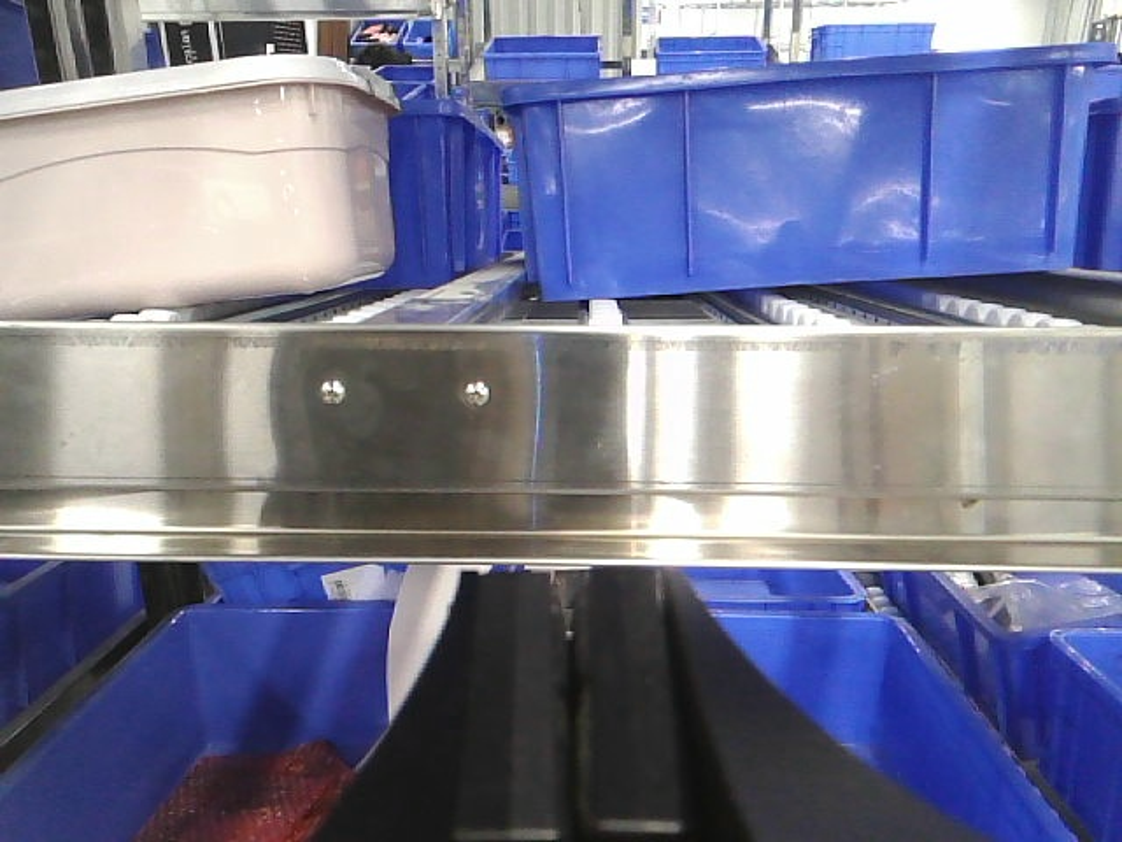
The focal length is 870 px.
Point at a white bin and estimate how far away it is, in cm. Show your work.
Position in the image: (220, 179)
Endpoints: (182, 66), (208, 300)
Span in pixels = sqrt((208 - 182)^2 + (300 - 66)^2) = 235 px
Physical span: about 14.8 cm
Depth = focal length * physical span / span in pixels = 870 * 14.8 / 235 = 54.8 cm
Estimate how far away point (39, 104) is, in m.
0.537
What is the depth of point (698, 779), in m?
0.076
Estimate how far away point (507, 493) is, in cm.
35.6
